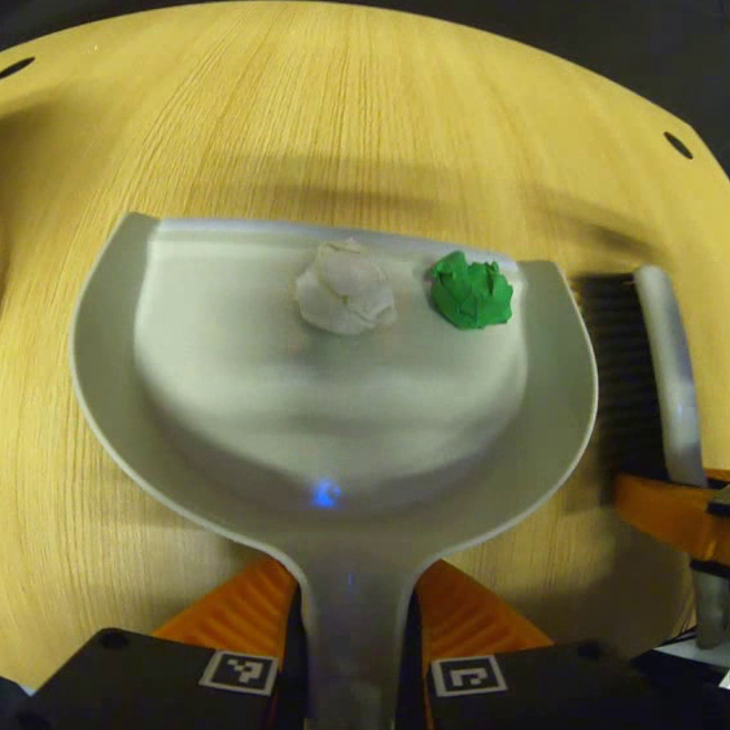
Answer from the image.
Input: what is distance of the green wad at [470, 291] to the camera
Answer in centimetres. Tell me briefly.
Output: The green wad at [470, 291] sits 17.3 centimetres from the camera.
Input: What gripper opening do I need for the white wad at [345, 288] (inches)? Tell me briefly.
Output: The white wad at [345, 288] measures 1.6 inches across.
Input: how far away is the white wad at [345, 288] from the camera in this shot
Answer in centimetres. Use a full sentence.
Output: In camera coordinates, the white wad at [345, 288] has a depth of 16.0 centimetres.
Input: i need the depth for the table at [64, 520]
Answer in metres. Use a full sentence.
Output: Along the camera's viewing axis, the table at [64, 520] is 0.144 metres out.
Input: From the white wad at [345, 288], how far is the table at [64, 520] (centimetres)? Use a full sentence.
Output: Taking depth into account, the white wad at [345, 288] and the table at [64, 520] are 17.3 centimetres apart.
